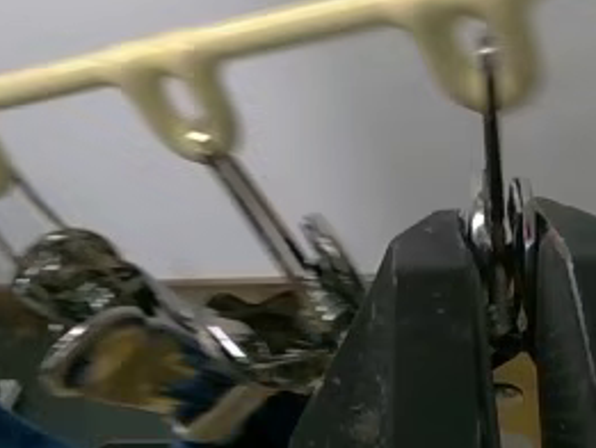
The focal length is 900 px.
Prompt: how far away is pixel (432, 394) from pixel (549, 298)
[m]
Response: The actual distance between pixel (549, 298) and pixel (432, 394) is close to 0.021 m.

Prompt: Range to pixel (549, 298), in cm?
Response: In camera coordinates, pixel (549, 298) has a depth of 8.4 cm.

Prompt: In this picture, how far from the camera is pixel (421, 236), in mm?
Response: The depth of pixel (421, 236) is 89 mm.

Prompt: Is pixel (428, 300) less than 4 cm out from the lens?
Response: no

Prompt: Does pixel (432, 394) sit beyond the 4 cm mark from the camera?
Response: yes

